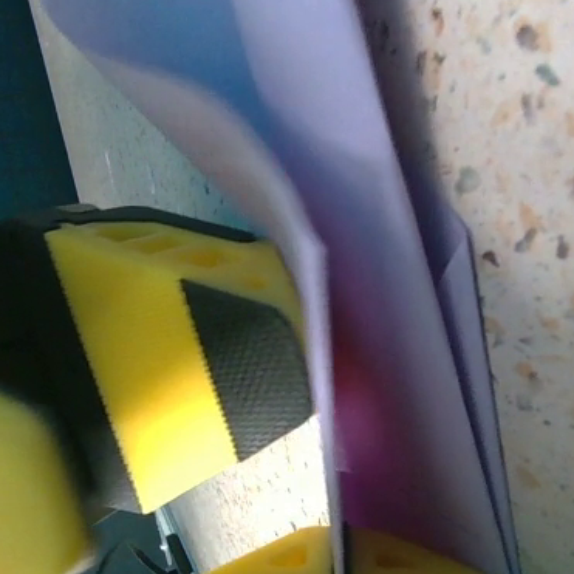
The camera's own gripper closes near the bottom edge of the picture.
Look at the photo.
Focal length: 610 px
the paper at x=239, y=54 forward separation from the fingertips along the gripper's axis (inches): 1
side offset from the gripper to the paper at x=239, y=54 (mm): left by 15
